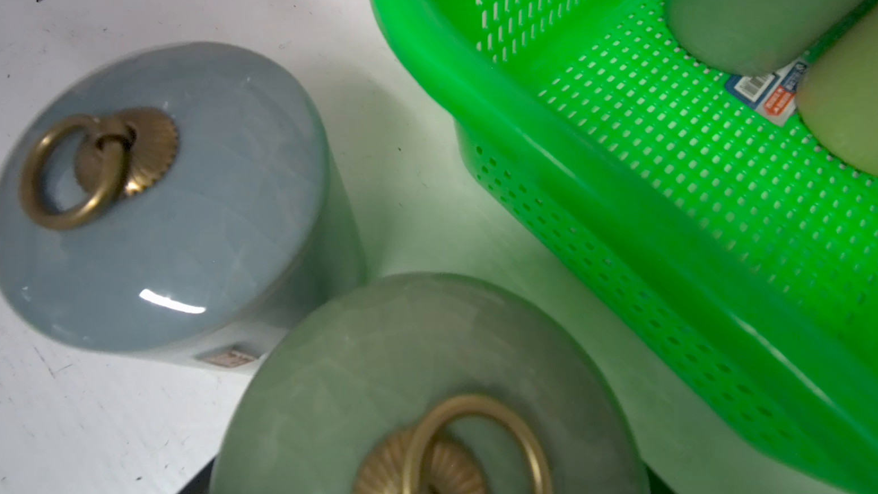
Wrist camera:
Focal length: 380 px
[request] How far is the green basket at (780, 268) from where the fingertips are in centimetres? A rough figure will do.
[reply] 18 centimeters
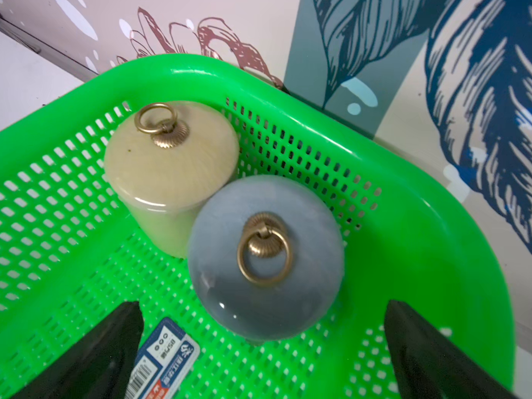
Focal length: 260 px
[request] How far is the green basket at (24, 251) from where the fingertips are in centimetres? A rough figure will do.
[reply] 17 centimeters
